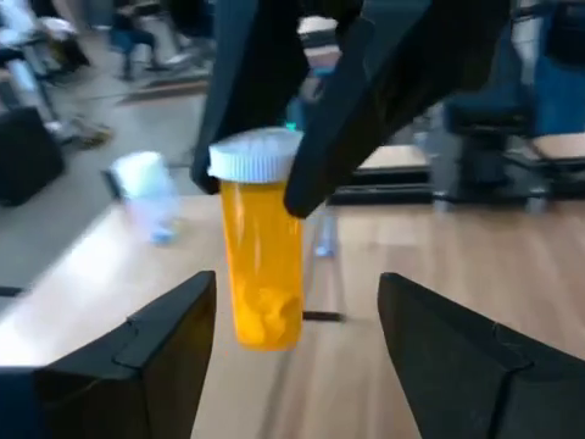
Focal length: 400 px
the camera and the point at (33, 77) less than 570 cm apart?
Yep.
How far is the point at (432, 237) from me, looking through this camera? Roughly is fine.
47 cm.
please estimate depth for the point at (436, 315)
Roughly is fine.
8 cm.
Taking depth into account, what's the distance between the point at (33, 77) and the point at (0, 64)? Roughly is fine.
35 cm.
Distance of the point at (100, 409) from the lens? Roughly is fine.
4 cm.
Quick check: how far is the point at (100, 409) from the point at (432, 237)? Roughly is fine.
47 cm.
